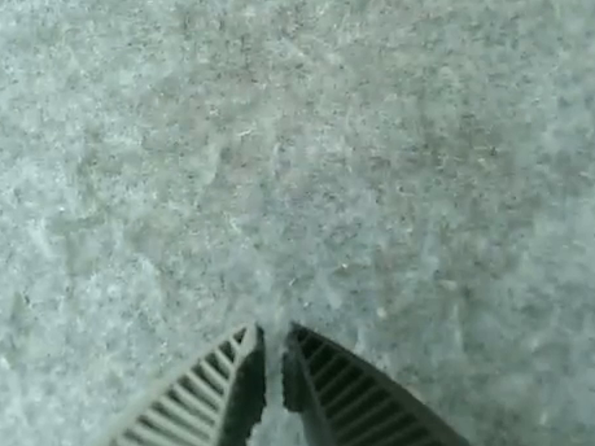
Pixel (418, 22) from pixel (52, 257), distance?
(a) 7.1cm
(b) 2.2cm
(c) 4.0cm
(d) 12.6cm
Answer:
d
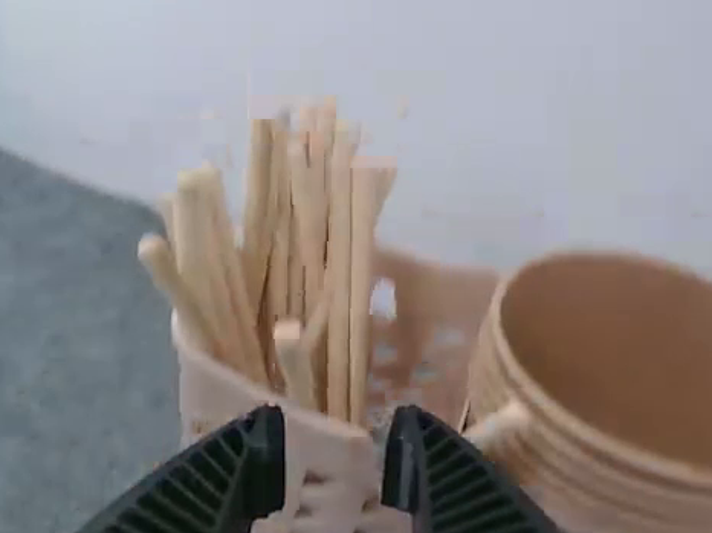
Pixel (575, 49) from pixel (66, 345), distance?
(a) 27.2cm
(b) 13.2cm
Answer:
a
